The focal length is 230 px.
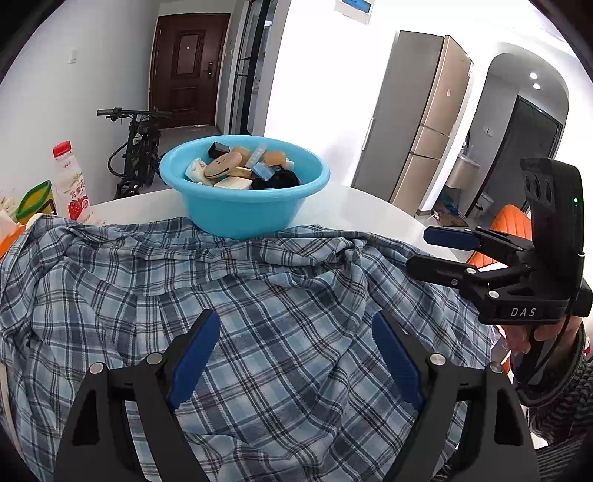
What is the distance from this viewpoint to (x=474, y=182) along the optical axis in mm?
2400

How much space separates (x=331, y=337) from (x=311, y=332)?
0.03 meters

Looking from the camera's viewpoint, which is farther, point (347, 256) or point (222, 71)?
point (222, 71)

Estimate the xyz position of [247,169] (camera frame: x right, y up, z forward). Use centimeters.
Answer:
(-9.9, 16.5, 43.8)

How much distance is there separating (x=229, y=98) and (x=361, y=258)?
326.5cm

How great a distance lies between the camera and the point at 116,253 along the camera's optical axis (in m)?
0.28

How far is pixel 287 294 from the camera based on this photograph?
32.6cm

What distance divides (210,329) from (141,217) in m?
0.41

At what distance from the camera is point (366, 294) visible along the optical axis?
0.34 meters

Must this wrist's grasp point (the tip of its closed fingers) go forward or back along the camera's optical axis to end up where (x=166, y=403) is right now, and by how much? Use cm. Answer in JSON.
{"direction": "back", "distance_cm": 8.0}

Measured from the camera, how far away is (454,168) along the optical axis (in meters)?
2.02

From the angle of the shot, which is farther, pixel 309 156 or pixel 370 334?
pixel 309 156

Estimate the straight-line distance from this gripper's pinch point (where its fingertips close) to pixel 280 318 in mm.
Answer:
174

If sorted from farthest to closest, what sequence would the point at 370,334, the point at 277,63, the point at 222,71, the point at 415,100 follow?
the point at 222,71
the point at 415,100
the point at 277,63
the point at 370,334

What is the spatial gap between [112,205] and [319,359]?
0.54 metres

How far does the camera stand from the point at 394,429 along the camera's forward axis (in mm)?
192

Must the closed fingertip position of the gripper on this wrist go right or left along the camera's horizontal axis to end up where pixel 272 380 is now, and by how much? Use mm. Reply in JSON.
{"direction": "left", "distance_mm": 26}

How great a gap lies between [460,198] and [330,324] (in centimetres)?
352.1

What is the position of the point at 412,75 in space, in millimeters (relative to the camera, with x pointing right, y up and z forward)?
(882, 1334, 1175)

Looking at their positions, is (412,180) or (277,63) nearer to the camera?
(277,63)

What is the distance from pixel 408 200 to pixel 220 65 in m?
3.60

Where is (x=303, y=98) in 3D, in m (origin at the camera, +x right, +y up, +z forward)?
(0.053, 1.099, 1.383)

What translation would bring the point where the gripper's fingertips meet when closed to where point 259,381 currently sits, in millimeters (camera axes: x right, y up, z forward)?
(-41, -112, 93)

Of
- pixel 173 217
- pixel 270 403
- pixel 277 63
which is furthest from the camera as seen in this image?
pixel 277 63

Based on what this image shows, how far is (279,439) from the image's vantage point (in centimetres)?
17.5

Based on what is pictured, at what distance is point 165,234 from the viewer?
1.184ft

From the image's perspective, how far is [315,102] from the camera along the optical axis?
1435 mm
